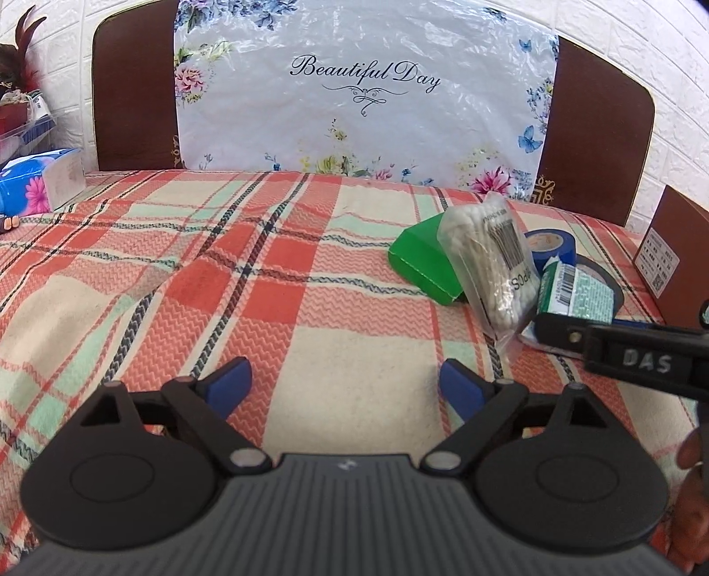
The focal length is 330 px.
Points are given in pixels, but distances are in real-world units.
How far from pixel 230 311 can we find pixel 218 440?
12.1 centimetres

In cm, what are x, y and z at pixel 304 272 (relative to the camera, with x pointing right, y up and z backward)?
(-3.2, 1.0, -21.1)

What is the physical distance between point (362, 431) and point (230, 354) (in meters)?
0.074

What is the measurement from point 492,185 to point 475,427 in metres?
0.392

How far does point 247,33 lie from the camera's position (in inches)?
11.18

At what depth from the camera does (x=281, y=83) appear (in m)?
0.324

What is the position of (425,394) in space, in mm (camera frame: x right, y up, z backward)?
(34, -50, -147)

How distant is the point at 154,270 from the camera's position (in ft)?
0.635

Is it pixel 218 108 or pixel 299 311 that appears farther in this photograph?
pixel 218 108

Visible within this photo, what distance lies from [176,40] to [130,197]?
0.702 feet

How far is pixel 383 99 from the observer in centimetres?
33.6

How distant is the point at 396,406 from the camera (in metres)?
0.141

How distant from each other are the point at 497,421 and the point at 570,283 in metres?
0.141

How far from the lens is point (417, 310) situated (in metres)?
0.193

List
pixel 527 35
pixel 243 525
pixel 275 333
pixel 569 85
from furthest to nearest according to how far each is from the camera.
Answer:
pixel 569 85
pixel 527 35
pixel 275 333
pixel 243 525

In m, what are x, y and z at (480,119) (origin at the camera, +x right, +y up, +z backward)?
(0.154, 0.203, -0.342)

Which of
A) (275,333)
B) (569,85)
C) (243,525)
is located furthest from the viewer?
(569,85)

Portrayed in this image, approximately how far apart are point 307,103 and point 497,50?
239 mm

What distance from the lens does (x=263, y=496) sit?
5.0cm

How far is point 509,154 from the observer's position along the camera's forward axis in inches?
14.36

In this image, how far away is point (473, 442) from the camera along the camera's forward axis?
6.5 centimetres

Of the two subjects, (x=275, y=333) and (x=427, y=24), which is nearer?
(x=275, y=333)
